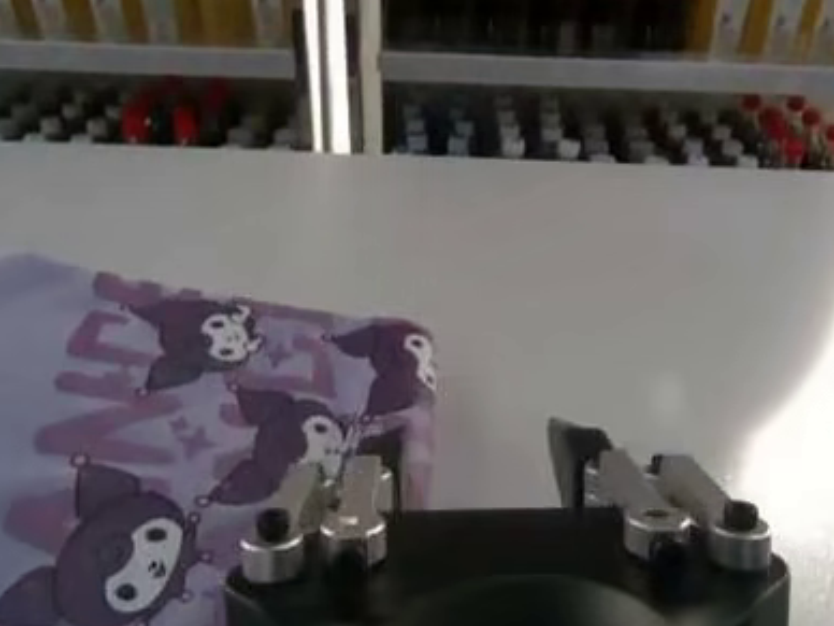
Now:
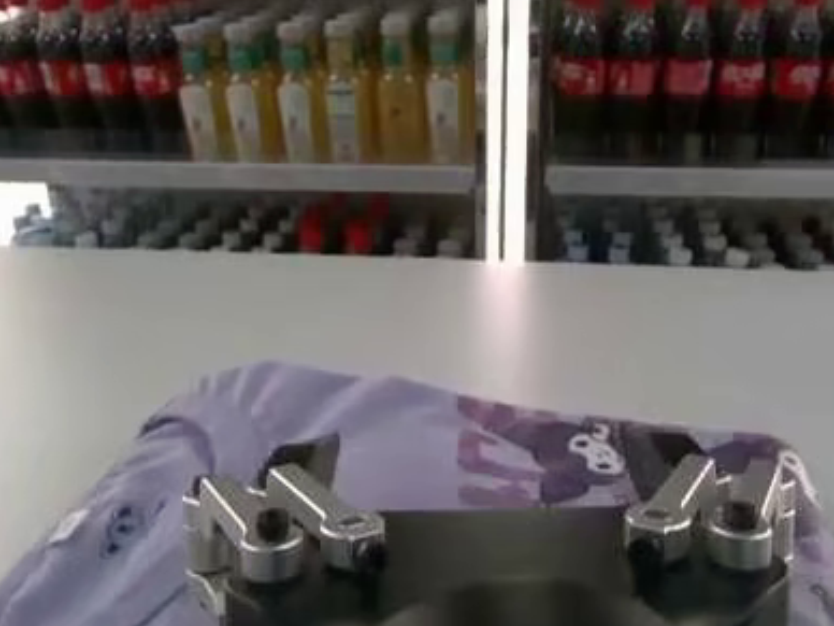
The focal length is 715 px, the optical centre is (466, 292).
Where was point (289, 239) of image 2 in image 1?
[113, 127]
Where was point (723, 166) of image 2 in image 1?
[555, 55]
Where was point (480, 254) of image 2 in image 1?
[307, 145]
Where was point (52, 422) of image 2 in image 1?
out of view
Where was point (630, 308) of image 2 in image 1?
[364, 197]
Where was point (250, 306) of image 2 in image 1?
out of view
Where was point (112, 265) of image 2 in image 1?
out of view
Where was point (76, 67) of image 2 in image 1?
out of view
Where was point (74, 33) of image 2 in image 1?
out of view
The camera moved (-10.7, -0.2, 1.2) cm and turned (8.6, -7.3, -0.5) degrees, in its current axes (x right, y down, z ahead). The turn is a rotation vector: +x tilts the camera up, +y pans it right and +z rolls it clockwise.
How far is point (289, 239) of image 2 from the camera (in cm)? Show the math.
Match in image 1: (113, 127)
Lens distortion: small
Corrected for the turn = (113, 127) rotated by (-8.6, 7.3, 0.5) degrees = (227, 240)
Disparity in x = 227 − 289 = -62 px
Pixels from centre = 227 − 466 = -239 px
Depth = (focal length × move right − pixels from centre × move ahead) / disparity = (715 × (-10.7) − (-239) × 1.2) / (-62) = (-7650.5 − (-286.8)) / (-62) = -7363.7 / (-62) = 118.8 cm
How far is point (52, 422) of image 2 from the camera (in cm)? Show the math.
Match in image 1: out of view, so can't triangulate
Depth by eye ≈ 33.9 cm
